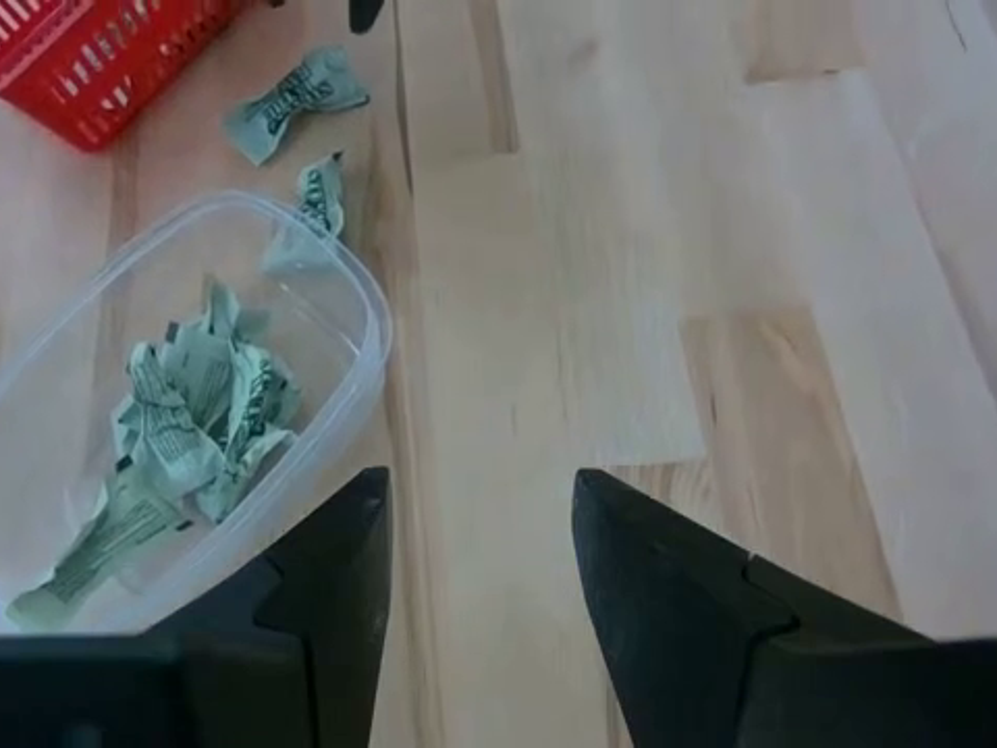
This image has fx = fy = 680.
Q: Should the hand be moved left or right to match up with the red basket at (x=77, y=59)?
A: I'm going with left.
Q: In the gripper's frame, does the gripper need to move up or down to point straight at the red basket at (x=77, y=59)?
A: Move the gripper up.
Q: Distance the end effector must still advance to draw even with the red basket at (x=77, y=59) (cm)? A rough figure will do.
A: About 19cm.
